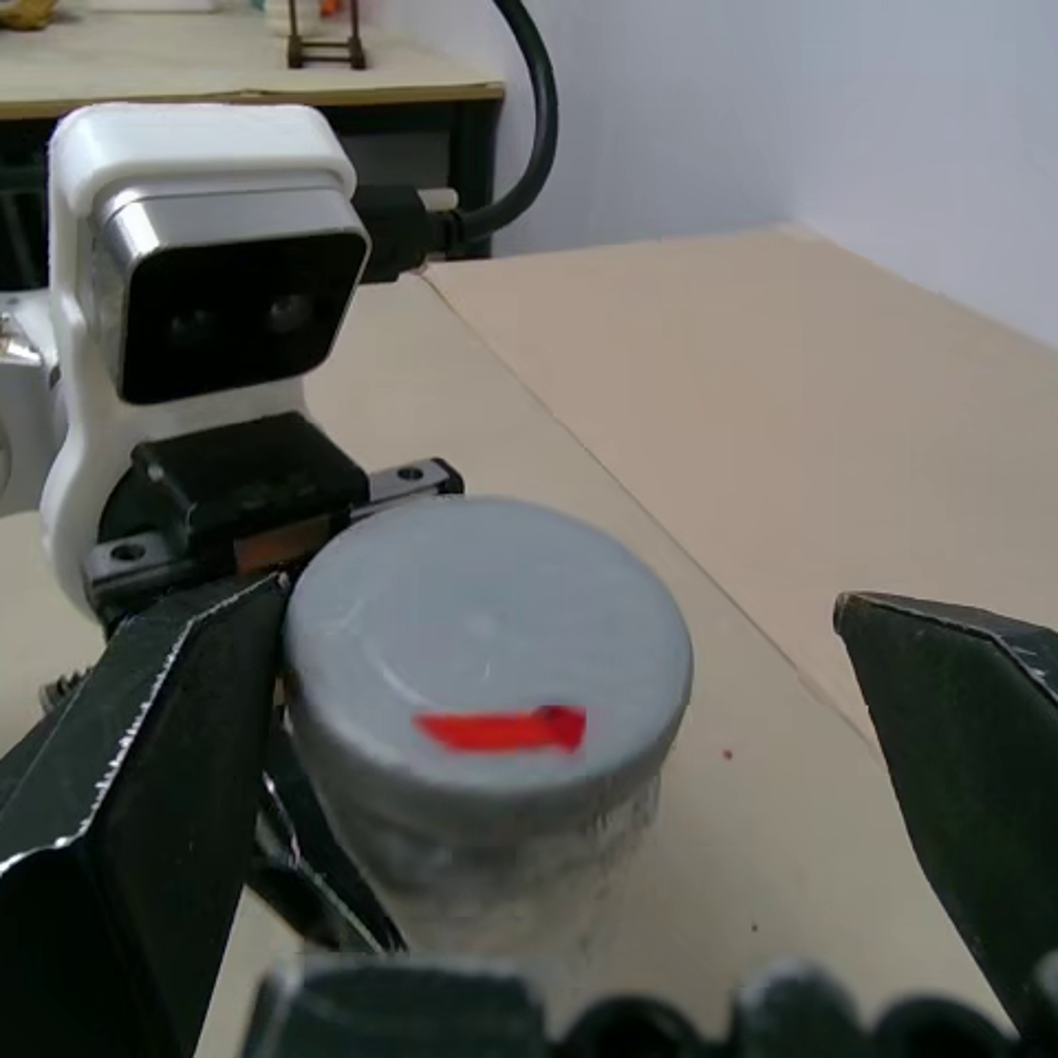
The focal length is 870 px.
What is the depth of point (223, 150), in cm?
13.0
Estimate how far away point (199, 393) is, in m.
0.15
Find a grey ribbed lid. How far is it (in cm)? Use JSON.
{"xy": [459, 605], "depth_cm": 9.8}
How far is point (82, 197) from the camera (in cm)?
12.3
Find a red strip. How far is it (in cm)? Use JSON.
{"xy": [552, 726], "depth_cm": 8.6}
